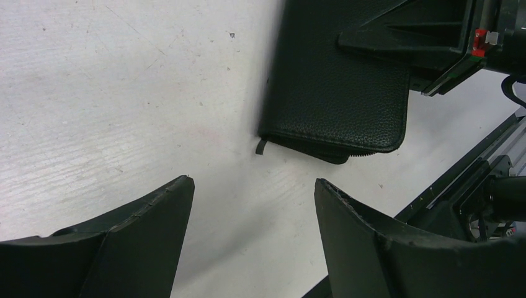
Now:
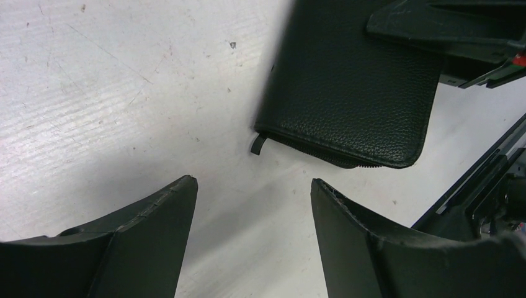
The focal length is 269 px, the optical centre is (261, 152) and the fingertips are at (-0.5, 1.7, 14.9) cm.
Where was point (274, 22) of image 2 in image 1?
[266, 22]
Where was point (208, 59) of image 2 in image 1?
[212, 43]
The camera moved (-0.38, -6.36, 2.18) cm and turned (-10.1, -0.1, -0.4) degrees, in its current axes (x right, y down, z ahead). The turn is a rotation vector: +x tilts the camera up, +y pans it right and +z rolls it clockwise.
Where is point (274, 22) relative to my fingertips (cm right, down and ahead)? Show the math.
In image 1: (266, 22)
Lens distortion: small
Without the rotation = (266, 22) rotated by (10.1, 0.1, 0.4) degrees = (268, -43)
Shift in y = -43 − 22 = -65 px
Pixels from centre = -43 − 152 = -195 px
Depth = (focal length × move down − pixels from centre × move ahead) / shift = (269 × (-6.36) − (-195) × 2.18) / (-65) = (-1710.84 − (-425.1)) / (-65) = -1285.74 / (-65) = 19.8 cm
Right of the camera = (x − centre x) × depth / focal length = (274 − 261) × 19.8 / 269 = 1.0 cm
Down from the camera = (y − centre y) × depth / focal length = (22 − 152) × 19.8 / 269 = -9.6 cm
From the fingertips = (right, down, depth) − fingertips = (1.0, -9.6, 19.8) − (-0.5, 1.7, 14.9) = (1.5, -11.3, 4.9) cm
Between the fingers? no
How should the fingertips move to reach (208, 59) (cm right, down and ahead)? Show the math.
In image 1: (212, 43)
Lens distortion: small
Without the rotation = (212, 43) rotated by (10.1, 0.1, 0.4) degrees = (209, -17)
Shift in y = -17 − 59 = -76 px
Pixels from centre = -17 − 152 = -169 px
Depth = (focal length × move down − pixels from centre × move ahead) / shift = (269 × (-6.36) − (-169) × 2.18) / (-76) = (-1710.84 − (-368.42)) / (-76) = -1342.42 / (-76) = 17.7 cm
Right of the camera = (x − centre x) × depth / focal length = (208 − 261) × 17.7 / 269 = -3.5 cm
Down from the camera = (y − centre y) × depth / focal length = (59 − 152) × 17.7 / 269 = -6.1 cm
From the fingertips = (right, down, depth) − fingertips = (-3.5, -6.1, 17.7) − (-0.5, 1.7, 14.9) = (-3.0, -7.8, 2.8) cm
Between the fingers? no
